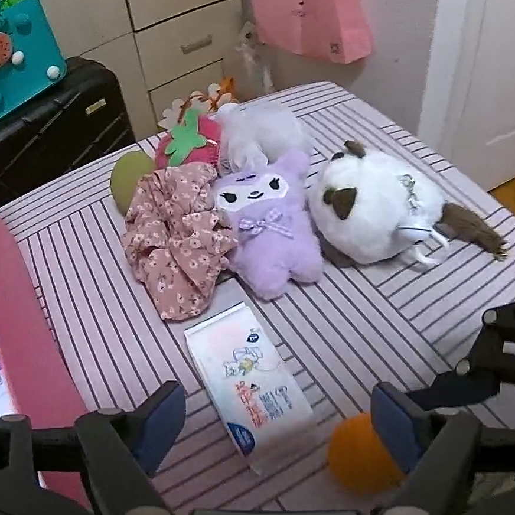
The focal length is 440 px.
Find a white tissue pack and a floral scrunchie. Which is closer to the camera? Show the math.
White tissue pack: pixel (251, 390), depth ≈ 21.6 cm
Floral scrunchie: pixel (175, 242), depth ≈ 23.9 cm
Compare the depths: 21.6 < 23.9
Closer: white tissue pack
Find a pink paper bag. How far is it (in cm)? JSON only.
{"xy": [310, 0], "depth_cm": 76.7}
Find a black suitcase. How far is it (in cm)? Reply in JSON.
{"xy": [56, 130], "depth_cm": 74.6}
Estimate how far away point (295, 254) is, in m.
0.262
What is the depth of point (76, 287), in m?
0.286
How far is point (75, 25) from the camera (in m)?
0.807
